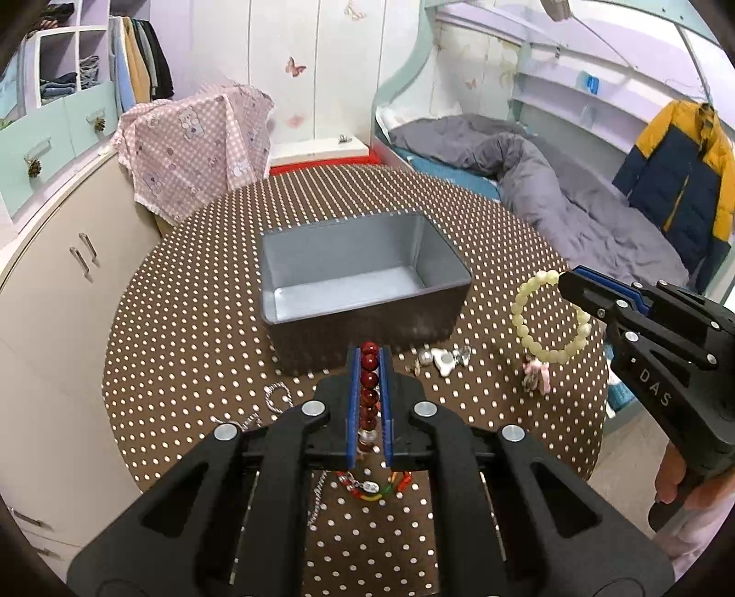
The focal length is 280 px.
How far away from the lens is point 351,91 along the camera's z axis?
144.5 cm

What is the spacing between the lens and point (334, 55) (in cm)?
125.0

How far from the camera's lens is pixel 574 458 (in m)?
0.146

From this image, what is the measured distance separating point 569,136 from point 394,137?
1.182m

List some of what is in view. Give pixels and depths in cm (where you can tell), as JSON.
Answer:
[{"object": "empty grey box", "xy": [359, 280], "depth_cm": 26.9}, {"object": "silver chain", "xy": [276, 395]}, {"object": "red bead bracelet", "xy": [369, 395]}, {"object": "brown polka-dot table", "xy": [184, 331], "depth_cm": 22.0}]

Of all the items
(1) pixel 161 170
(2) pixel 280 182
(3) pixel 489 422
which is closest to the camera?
(3) pixel 489 422

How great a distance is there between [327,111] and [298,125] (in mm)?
197

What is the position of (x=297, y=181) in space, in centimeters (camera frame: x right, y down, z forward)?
(-11.5, -16.8, 43.0)

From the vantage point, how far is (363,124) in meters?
1.622

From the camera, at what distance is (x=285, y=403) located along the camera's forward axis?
0.184 m

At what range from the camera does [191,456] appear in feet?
0.171

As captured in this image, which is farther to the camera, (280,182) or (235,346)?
(280,182)

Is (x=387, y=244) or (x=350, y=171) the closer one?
(x=387, y=244)

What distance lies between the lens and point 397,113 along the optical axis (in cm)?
153.2

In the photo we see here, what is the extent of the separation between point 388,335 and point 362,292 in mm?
70

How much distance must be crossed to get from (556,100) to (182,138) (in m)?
2.113

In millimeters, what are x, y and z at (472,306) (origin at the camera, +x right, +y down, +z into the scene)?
(98, 21, 257)

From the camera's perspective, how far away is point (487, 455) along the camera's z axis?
0.062 metres
